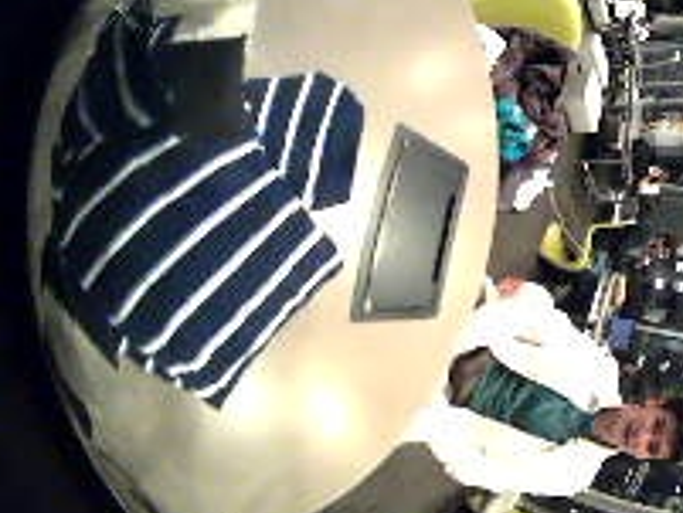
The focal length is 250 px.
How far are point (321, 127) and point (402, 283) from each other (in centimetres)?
20.0

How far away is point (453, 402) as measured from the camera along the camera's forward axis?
2.045 ft

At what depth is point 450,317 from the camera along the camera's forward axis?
14.60 inches

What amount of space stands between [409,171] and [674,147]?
5132 mm

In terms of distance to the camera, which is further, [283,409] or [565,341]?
[565,341]

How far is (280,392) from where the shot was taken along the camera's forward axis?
0.927ft

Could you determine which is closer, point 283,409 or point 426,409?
point 283,409

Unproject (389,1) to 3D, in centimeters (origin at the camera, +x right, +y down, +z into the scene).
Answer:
(1.3, -29.9, 22.7)

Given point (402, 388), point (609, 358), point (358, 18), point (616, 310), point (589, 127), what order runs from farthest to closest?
point (589, 127) → point (616, 310) → point (609, 358) → point (402, 388) → point (358, 18)

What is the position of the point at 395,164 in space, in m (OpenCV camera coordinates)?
(0.056, -0.105, 0.285)

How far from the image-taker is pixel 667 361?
1.528 metres

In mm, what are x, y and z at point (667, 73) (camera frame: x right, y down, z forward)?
(5213, -3406, 1086)

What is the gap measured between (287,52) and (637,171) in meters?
3.422

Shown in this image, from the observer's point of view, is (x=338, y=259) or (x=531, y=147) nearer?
(x=338, y=259)

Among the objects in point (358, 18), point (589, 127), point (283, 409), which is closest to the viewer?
point (358, 18)

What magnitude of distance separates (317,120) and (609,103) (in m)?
4.824

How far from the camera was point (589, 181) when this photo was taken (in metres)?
1.864

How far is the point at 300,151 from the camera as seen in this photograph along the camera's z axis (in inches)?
9.03

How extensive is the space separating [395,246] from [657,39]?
6.295 m

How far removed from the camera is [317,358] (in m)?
0.294

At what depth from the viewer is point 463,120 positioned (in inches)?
12.18

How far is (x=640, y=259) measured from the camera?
1.081 meters

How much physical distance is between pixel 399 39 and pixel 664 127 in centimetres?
494.8
